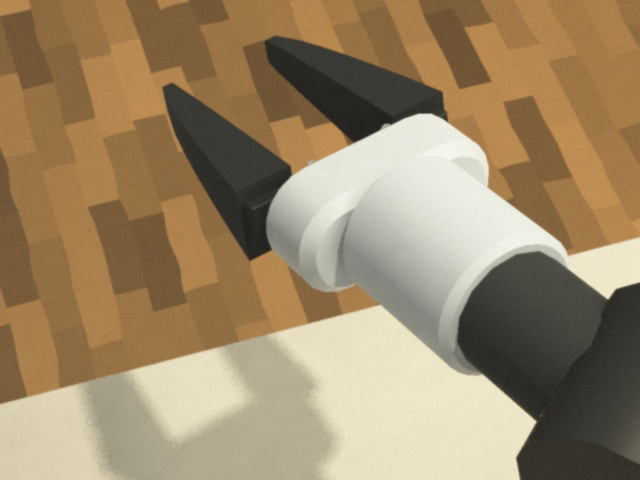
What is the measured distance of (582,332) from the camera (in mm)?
533

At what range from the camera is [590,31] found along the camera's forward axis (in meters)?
1.89

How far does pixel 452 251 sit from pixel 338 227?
56mm

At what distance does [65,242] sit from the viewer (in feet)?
5.64

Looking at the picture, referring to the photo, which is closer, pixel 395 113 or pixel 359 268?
pixel 359 268

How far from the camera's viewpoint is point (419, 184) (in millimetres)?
594

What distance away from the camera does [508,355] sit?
1.797 ft

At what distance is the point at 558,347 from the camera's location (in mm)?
534

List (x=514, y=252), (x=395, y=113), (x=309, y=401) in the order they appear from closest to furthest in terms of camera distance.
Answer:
(x=514, y=252), (x=395, y=113), (x=309, y=401)

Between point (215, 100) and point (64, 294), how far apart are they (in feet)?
0.97

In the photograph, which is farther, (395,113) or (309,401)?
(309,401)

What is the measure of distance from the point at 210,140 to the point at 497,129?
3.852 ft

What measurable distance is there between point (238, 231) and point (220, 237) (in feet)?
3.55

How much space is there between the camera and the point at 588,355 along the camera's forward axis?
1.721ft

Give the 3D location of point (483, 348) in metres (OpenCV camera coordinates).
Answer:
(0.055, 0.036, 0.559)

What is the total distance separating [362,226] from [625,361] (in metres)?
0.12

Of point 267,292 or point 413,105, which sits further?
point 267,292

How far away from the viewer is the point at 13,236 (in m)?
1.73

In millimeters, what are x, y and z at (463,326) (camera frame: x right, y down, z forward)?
(49, 29, 565)

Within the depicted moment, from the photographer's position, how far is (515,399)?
556 mm

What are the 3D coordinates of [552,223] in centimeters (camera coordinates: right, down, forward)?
(24.0, -1.7, 173.0)

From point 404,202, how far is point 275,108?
1.25m

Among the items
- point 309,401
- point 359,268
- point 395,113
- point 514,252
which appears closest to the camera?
point 514,252
